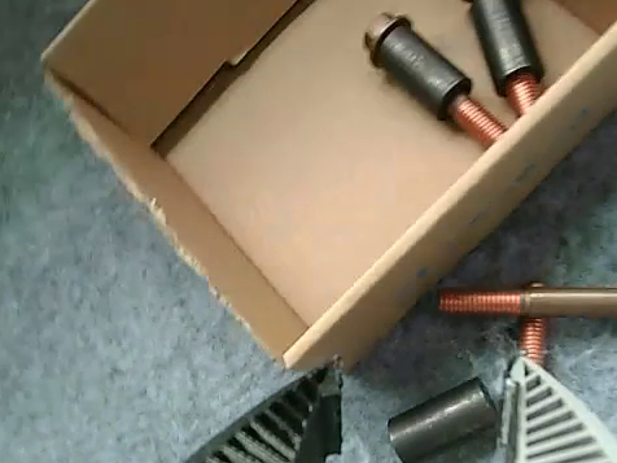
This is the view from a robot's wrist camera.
the copper-coloured hex-head bolt at (563, 300) depth estimate (metres) = 0.187
the shallow brown open-topped cardboard box at (478, 222) range from camera (metres) = 0.189
viewer distance to the short dark metal cylindrical sleeve at (442, 422) (metres) = 0.188
the short dark metal cylindrical sleeve at (442, 422) physical width (metres) = 0.015
the short dark metal cylindrical sleeve at (442, 422) measured length (metres) = 0.036
